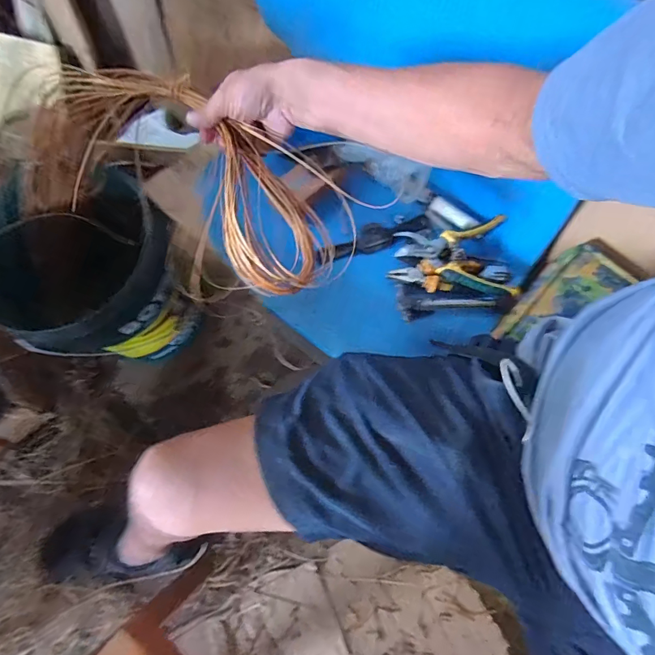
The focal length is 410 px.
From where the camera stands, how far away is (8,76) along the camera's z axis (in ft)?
3.760

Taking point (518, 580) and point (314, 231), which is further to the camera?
point (314, 231)

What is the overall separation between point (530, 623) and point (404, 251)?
468mm

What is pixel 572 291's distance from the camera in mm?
564

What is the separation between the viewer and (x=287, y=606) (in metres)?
0.740

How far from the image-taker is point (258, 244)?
43.9cm

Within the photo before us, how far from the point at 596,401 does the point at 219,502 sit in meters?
0.319

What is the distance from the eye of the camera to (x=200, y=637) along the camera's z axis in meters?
0.726

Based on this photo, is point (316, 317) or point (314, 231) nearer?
point (314, 231)

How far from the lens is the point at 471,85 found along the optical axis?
1.145 ft

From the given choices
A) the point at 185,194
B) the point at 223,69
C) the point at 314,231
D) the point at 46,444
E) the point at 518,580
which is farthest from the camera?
the point at 223,69

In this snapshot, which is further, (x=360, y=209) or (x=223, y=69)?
(x=223, y=69)

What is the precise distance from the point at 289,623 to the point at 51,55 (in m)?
1.428

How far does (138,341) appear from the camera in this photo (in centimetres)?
75.5

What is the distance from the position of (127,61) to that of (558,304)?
1239 millimetres

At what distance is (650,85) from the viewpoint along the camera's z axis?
7.55 inches

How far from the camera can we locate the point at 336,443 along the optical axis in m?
0.386

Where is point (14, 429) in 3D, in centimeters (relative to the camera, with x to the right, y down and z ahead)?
(-61.8, 20.1, 81.9)

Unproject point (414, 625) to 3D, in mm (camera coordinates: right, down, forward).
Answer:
(154, 527, 733)

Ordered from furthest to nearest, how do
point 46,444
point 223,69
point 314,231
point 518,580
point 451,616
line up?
point 223,69 > point 46,444 > point 451,616 > point 314,231 > point 518,580

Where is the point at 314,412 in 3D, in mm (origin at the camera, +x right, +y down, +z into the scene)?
(-12, 83, 404)

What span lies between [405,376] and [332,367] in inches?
3.04

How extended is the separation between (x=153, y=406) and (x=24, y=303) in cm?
30.8
